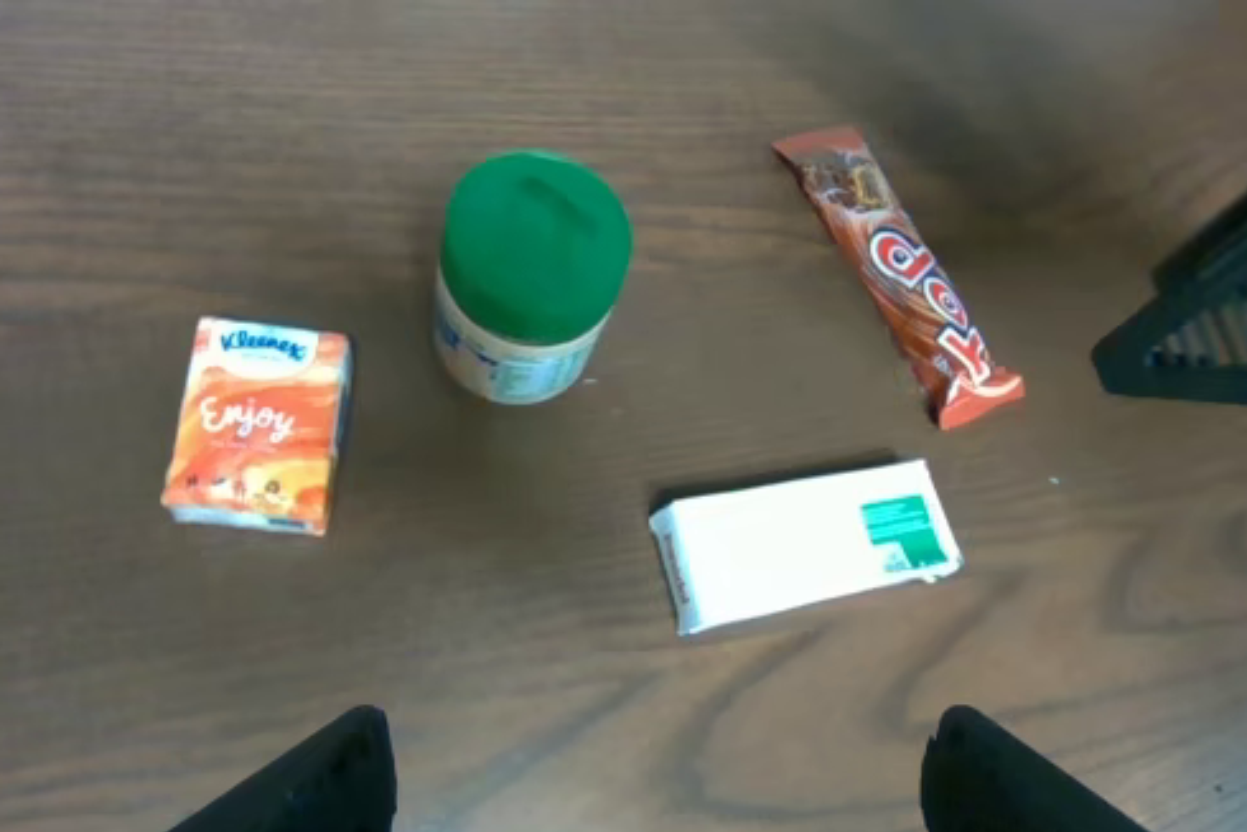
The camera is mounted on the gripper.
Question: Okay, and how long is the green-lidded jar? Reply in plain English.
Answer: Lengthwise, the green-lidded jar comes in at around 9.7 cm.

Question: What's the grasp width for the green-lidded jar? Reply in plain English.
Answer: The width across the green-lidded jar works out to 6.1 cm.

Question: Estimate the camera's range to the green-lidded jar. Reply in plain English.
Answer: The camera is separated from the green-lidded jar by 28.7 cm.

